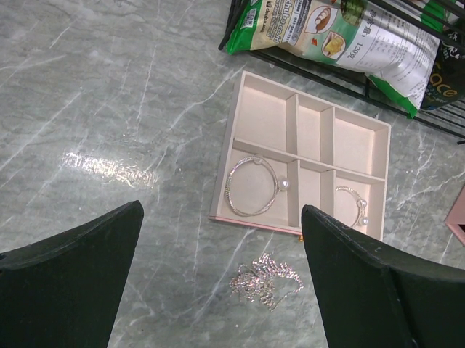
[request] The pearl at [283, 183] — how far ahead of the fingertips along the approach axis?
[1] 13cm
[2] 24cm
[3] 7cm
[reply] 1
[request] Check the distance from my fingertips to the beige tray at [320, 144].
[1] 26cm
[2] 14cm
[3] 49cm
[reply] 1
[request] To grab the pearl at [283, 183], do I steer left or right?
[1] right
[2] left
[reply] 1
